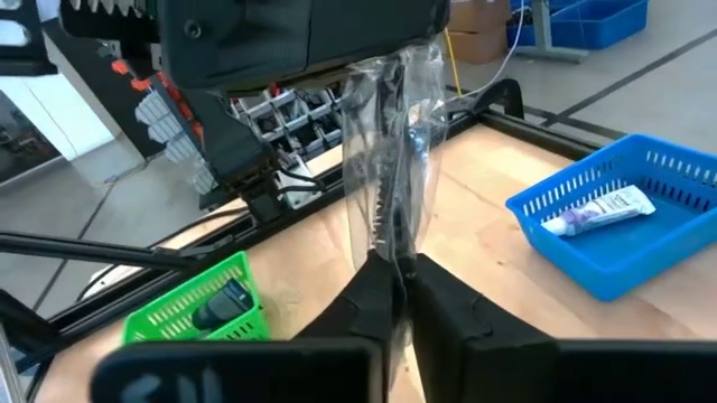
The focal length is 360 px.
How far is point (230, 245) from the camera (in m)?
0.53
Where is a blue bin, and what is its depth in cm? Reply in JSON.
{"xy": [603, 252], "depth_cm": 32.3}
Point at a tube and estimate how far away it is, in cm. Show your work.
Position in the image: (625, 203)
Endpoints: (593, 199), (601, 225)
Span in the image = √((601 − 593)² + (225 − 199)²) = 27 px
True span ≈ 2.6 cm
Depth = focal length × true span ÷ span in the image = 360 × 2.6 ÷ 27 = 34.7 cm
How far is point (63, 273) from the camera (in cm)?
259.7
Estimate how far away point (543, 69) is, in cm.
264.5
